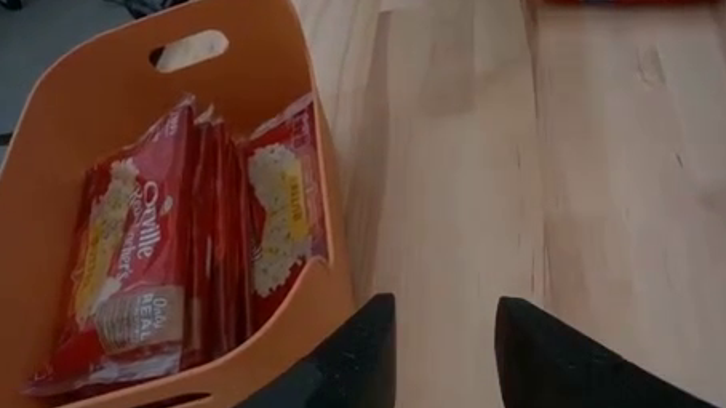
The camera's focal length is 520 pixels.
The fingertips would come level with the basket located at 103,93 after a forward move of 11.4 inches.
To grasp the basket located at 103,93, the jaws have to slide left.
